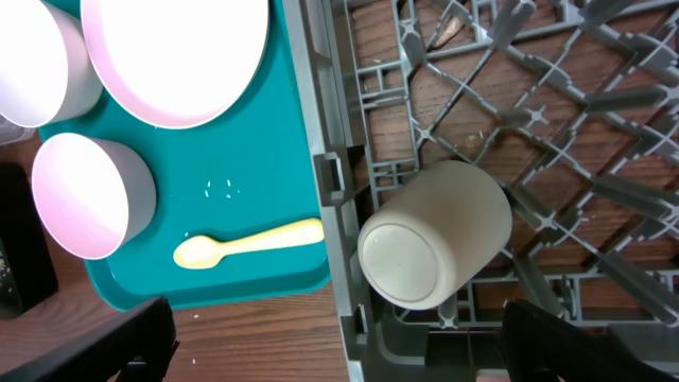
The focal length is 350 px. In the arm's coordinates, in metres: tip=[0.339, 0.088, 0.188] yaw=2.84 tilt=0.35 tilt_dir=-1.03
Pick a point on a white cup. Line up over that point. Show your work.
White cup: pixel (437, 231)
Going straight down, the gripper lands at: (381, 225)
Offset right in the picture ≈ 0.028 m
Offset up in the picture ≈ 0.001 m
Picture right, in the arm's axes = (cos(yaw), sin(yaw)) = (cos(2.84), sin(2.84)) = (-0.955, 0.297)
Picture up, in the arm's axes = (-sin(yaw), cos(yaw)) = (-0.297, -0.955)
Move = offset right × picture right + offset up × picture up = 0.028 × (-0.955, 0.297) + 0.001 × (-0.297, -0.955) = (-0.027, 0.007) m
Target = tip + move = (0.339, 0.088) + (-0.027, 0.007) = (0.312, 0.095) m
Length of the move = √((-0.027)² + 0.007²) = 0.028 m
Lined up before the move (within 0.02 m)? 0.028 ≥ 0.02, so no
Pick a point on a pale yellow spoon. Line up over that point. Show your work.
Pale yellow spoon: pixel (202, 250)
Going straight down, the gripper lands at: (381, 225)
Offset right in the picture ≈ -0.184 m
Offset up in the picture ≈ -0.071 m
Picture right, in the arm's axes = (cos(yaw), sin(yaw)) = (cos(2.84), sin(2.84)) = (-0.955, 0.297)
Picture up, in the arm's axes = (-sin(yaw), cos(yaw)) = (-0.297, -0.955)
Move = offset right × picture right + offset up × picture up = -0.184 × (-0.955, 0.297) + (-0.071) × (-0.297, -0.955) = (0.197, 0.013) m
Target = tip + move = (0.339, 0.088) + (0.197, 0.013) = (0.536, 0.101) m
Length of the move = √(0.197² + 0.013²) = 0.197 m
Lined up before the move (within 0.02 m)? 0.197 ≥ 0.02, so no
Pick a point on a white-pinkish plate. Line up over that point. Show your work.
White-pinkish plate: pixel (175, 49)
Going straight down, the gripper lands at: (381, 225)
Offset right in the picture ≈ -0.205 m
Offset up in the picture ≈ 0.115 m
Picture right, in the arm's axes = (cos(yaw), sin(yaw)) = (cos(2.84), sin(2.84)) = (-0.955, 0.297)
Picture up, in the arm's axes = (-sin(yaw), cos(yaw)) = (-0.297, -0.955)
Move = offset right × picture right + offset up × picture up = -0.205 × (-0.955, 0.297) + 0.115 × (-0.297, -0.955) = (0.162, -0.171) m
Target = tip + move = (0.339, 0.088) + (0.162, -0.171) = (0.501, -0.083) m
Length of the move = √(0.162² + (-0.171)²) = 0.236 m
Lined up before the move (within 0.02 m)? 0.236 ≥ 0.02, so no
